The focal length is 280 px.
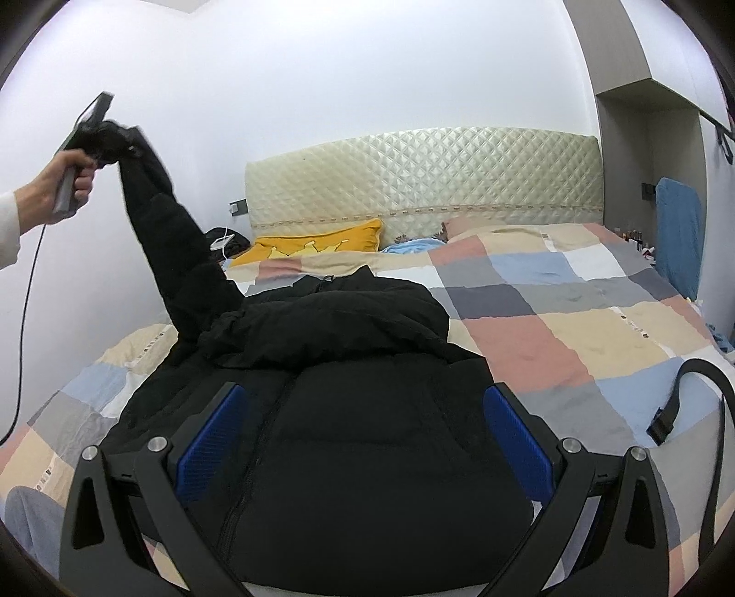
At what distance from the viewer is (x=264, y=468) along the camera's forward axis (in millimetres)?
244

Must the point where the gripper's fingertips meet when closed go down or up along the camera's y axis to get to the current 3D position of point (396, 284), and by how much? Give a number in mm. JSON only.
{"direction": "up", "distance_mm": 78}

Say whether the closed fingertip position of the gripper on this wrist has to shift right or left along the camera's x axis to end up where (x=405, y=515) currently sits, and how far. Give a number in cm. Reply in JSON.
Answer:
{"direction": "right", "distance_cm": 3.4}

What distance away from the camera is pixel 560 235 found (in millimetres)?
770

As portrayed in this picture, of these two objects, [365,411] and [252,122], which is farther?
[252,122]

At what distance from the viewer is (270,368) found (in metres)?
0.418

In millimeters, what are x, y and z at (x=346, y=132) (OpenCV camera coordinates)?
(-82, -789, 1147)

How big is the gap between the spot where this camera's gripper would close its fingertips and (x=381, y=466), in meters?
0.166

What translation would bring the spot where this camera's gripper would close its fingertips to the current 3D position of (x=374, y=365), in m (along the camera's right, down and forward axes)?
(0.014, 0.054, 0.267)

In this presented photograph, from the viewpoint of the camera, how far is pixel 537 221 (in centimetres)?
100.4

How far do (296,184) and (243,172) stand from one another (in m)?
0.416

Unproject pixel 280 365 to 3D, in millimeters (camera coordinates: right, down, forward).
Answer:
(-128, 98, 414)

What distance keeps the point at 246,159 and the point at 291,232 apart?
535 mm

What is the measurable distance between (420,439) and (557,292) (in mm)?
580

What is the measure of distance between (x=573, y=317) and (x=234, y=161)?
1.682 metres

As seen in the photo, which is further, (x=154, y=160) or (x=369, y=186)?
(x=369, y=186)

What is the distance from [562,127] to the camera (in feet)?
2.862

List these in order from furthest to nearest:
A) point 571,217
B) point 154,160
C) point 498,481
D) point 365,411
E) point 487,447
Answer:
1. point 571,217
2. point 154,160
3. point 365,411
4. point 487,447
5. point 498,481

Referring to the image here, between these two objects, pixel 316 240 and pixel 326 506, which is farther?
pixel 316 240

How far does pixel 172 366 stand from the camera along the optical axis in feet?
1.395

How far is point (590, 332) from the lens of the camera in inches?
17.13

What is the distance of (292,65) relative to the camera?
1035 millimetres

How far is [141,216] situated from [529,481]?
546 mm

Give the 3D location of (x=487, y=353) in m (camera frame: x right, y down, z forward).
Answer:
(0.213, 0.089, 0.450)

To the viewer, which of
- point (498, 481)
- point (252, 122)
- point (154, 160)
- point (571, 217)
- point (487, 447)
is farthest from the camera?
point (252, 122)

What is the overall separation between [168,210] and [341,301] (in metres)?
0.333

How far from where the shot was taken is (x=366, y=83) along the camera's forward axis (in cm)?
102.3
